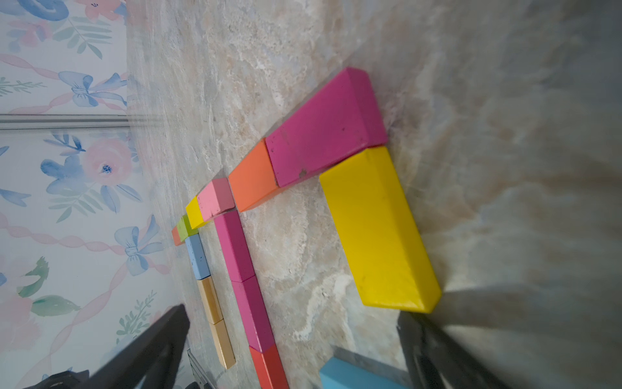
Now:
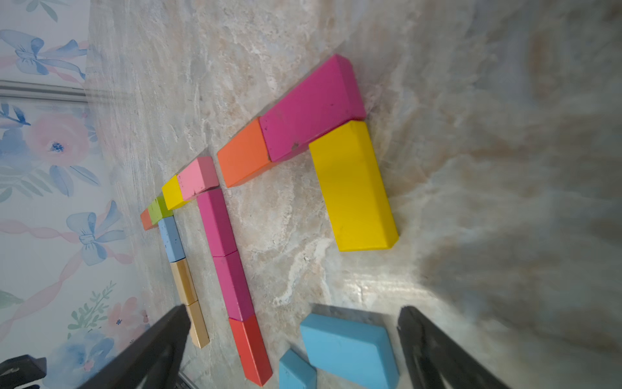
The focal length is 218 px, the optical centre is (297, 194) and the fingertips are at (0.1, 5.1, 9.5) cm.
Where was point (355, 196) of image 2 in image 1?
[377, 239]
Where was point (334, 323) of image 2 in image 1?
[360, 375]
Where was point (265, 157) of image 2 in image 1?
[273, 181]
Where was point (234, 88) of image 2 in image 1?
[243, 107]
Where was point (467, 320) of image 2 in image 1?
out of view
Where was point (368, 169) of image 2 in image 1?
[392, 209]
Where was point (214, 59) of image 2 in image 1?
[224, 79]
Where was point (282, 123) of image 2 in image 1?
[288, 145]
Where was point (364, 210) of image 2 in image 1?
[390, 255]
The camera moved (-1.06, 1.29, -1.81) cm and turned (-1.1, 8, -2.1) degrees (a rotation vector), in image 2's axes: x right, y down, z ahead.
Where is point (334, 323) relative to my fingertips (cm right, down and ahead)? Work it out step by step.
Match in image 1: (360, 375)
Lens distortion: small
With the camera's turn undone = (360, 375) rotated by (1.1, -8, 2.1) degrees = (321, 365)
Disparity in y = 365 − 323 = 42 px
Pixels from centre = 365 − 194 = 171 px
Depth = (focal length × move down − pixels from centre × move ahead) / disparity = (218 × 1.29 − 171 × (-1.81)) / 42 = (281.22 − (-309.51)) / 42 = 590.73 / 42 = 14.1 cm
Right of the camera ≈ 2.4 cm
Down from the camera ≈ 7.8 cm
Offset = (right, down, depth) − fingertips = (2.4, 7.8, 14.1) − (0.1, 5.1, 9.5) = (2.3, 2.7, 4.6) cm
Would closing now pinch that exact spot? no
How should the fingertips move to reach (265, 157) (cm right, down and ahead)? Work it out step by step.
Match in image 1: (273, 181)
Lens distortion: small
With the camera's turn undone = (273, 181) rotated by (1.1, -8, 2.1) degrees = (242, 175)
Disparity in x = 242 − 265 = -23 px
Pixels from centre = 242 − 297 = -55 px
Depth = (focal length × move right − pixels from centre × move ahead) / disparity = (218 × (-1.06) − (-55) × (-1.81)) / (-23) = (-231.08 − 99.55) / (-23) = -330.63 / (-23) = 14.4 cm
Right of the camera = (x − centre x) × depth / focal length = (265 − 297) × 14.4 / 218 = -2.1 cm
Down from the camera = (y − centre y) × depth / focal length = (157 − 194) × 14.4 / 218 = -2.4 cm
Offset = (right, down, depth) − fingertips = (-2.1, -2.4, 14.4) − (0.1, 5.1, 9.5) = (-2.2, -7.5, 4.9) cm
Would closing now pinch that exact spot? no
